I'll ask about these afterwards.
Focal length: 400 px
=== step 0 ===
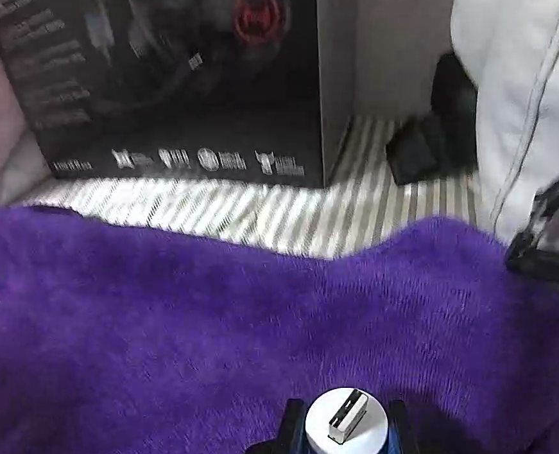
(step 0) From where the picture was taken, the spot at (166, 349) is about 15.2 cm away.
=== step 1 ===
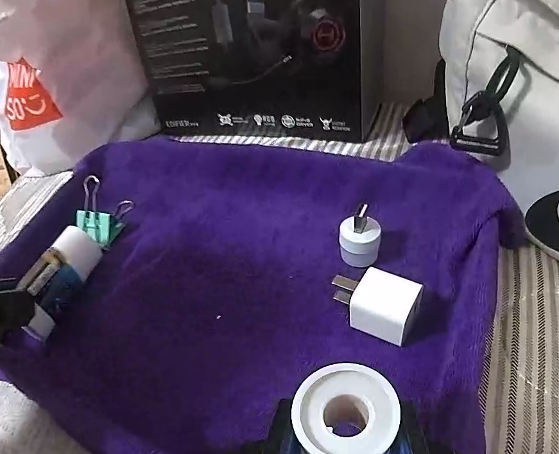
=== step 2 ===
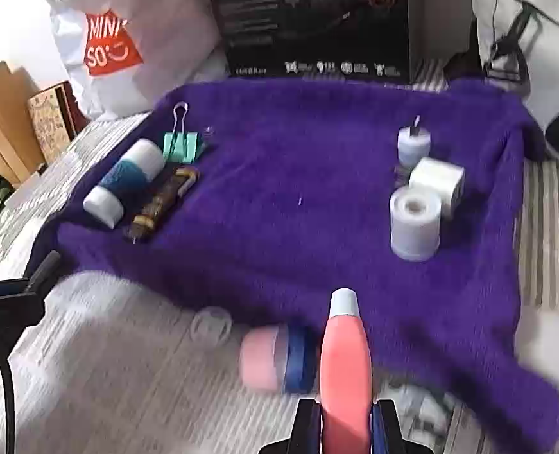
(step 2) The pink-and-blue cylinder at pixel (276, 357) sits 18.1 cm from the camera.
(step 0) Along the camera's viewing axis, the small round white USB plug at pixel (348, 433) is 9.2 cm out.
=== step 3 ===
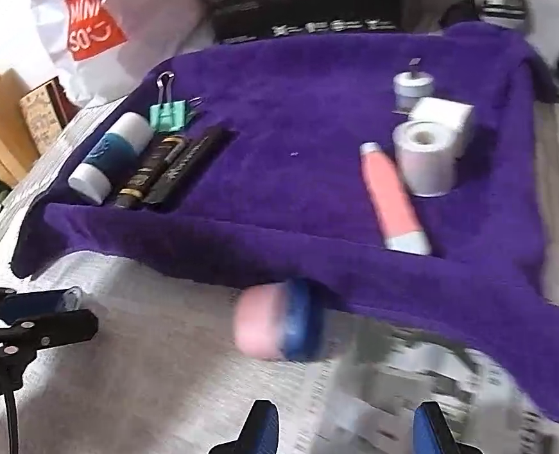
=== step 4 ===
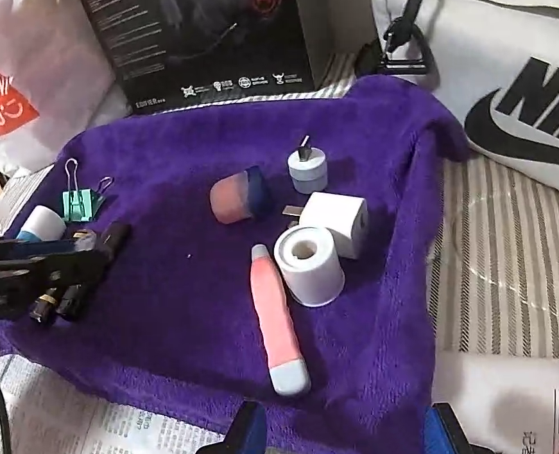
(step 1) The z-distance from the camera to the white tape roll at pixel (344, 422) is 10.2 cm.
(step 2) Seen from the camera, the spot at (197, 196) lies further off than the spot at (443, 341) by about 16.3 cm.
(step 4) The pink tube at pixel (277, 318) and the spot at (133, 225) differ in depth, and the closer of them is the pink tube at pixel (277, 318).
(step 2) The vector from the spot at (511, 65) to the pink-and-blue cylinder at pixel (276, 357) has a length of 25.1 cm.
